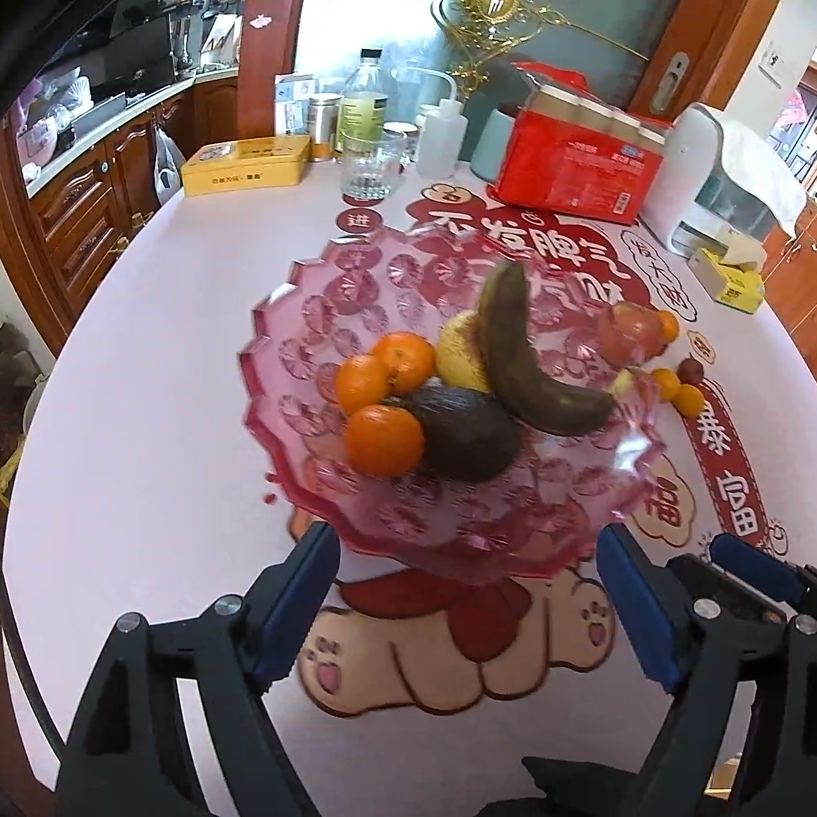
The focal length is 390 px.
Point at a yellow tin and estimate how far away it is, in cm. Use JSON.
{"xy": [246, 167], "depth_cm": 37.1}
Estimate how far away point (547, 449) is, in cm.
27.9
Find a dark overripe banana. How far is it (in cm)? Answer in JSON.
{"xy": [523, 352], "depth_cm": 21.4}
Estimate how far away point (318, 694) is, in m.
0.17
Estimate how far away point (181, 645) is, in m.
0.06
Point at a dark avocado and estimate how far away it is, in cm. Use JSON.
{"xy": [466, 434], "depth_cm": 21.8}
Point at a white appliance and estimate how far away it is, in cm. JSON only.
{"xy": [718, 183], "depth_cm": 44.2}
